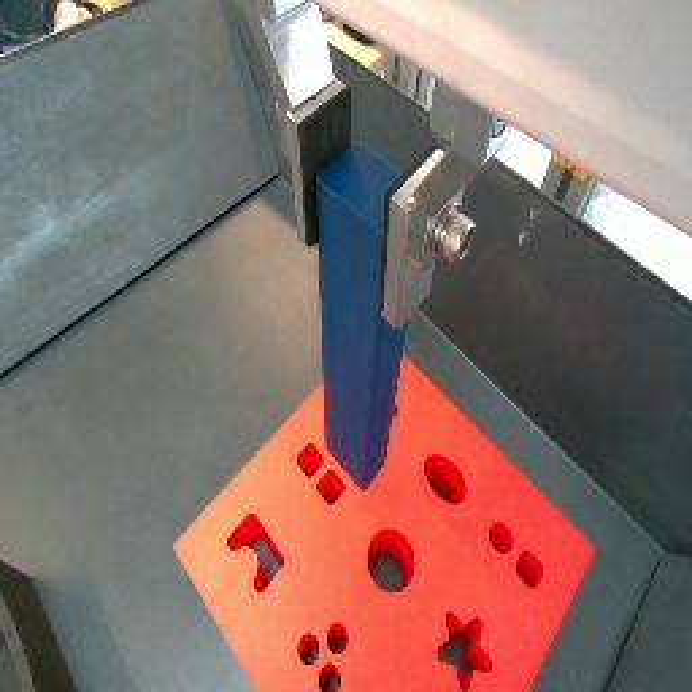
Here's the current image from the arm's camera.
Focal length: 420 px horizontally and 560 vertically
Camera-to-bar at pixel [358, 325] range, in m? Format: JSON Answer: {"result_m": 0.161}
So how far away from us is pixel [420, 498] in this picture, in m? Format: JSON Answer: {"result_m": 0.334}
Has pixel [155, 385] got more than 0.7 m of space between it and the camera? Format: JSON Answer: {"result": false}
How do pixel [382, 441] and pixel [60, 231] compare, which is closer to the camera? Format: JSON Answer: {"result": "pixel [382, 441]"}
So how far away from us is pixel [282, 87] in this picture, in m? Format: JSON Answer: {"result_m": 0.120}
